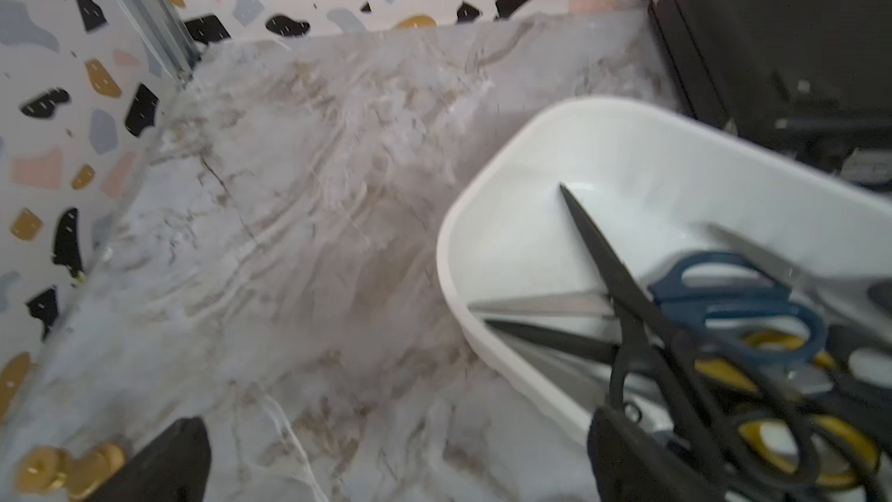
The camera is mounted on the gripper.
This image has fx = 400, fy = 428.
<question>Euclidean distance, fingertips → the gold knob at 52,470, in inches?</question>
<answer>6.8 inches.</answer>
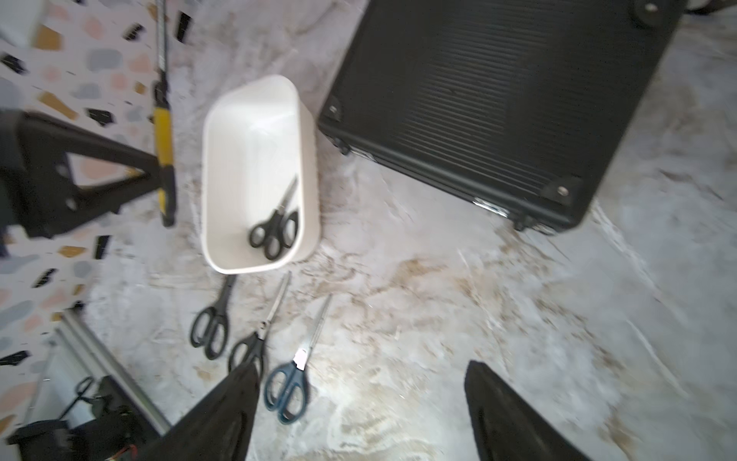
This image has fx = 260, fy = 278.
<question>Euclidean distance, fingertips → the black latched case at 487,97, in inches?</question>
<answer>10.3 inches.</answer>
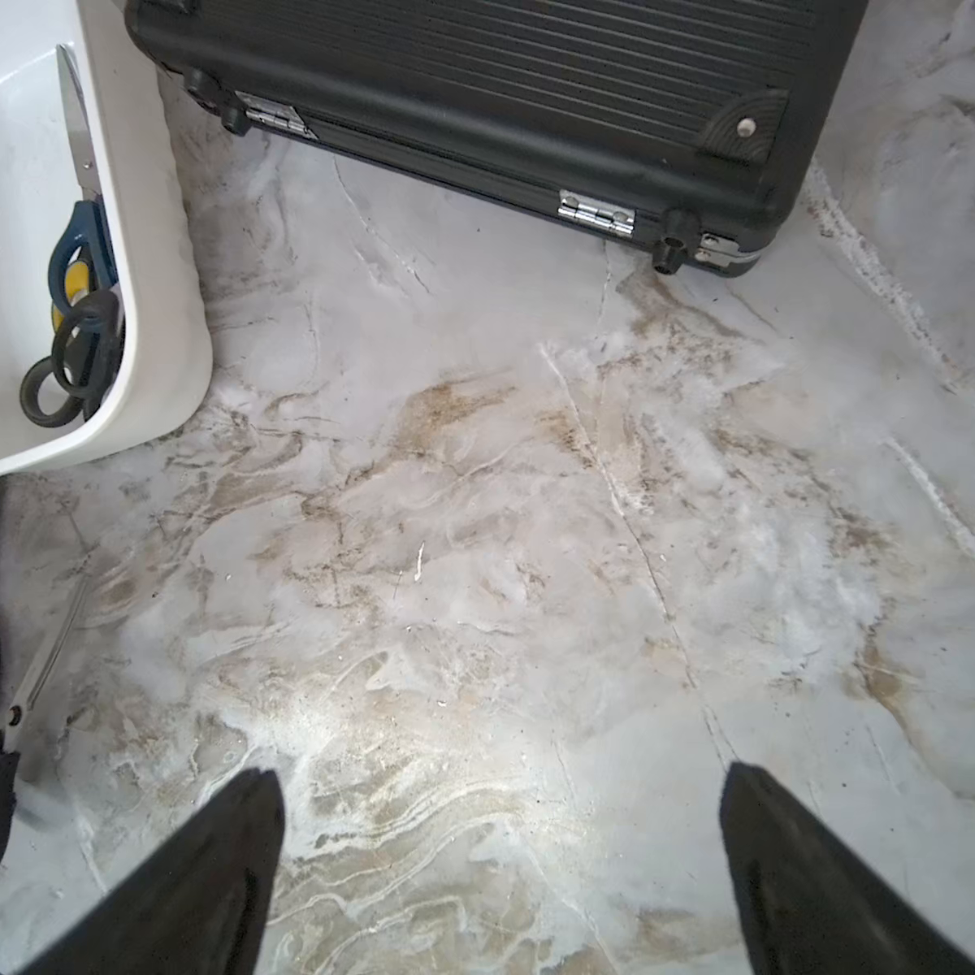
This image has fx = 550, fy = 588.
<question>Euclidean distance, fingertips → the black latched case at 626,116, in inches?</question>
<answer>8.2 inches.</answer>
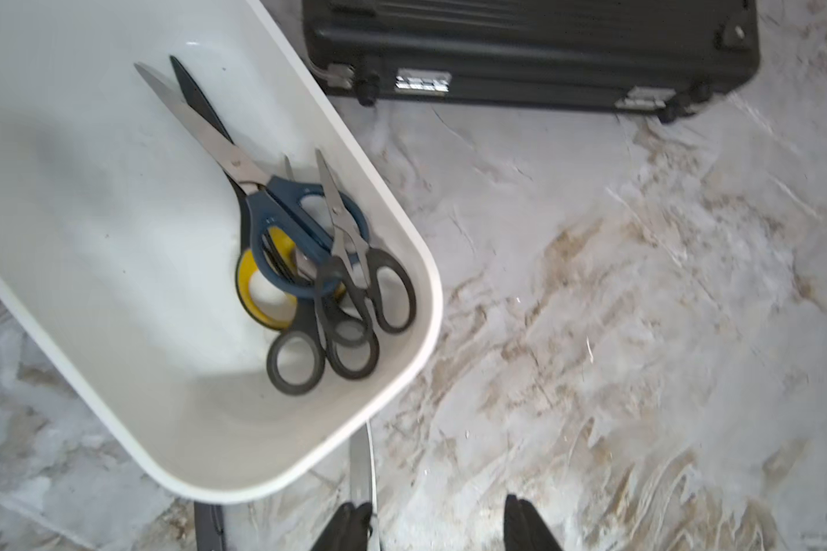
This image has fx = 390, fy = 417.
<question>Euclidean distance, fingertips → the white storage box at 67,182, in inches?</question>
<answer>10.6 inches.</answer>
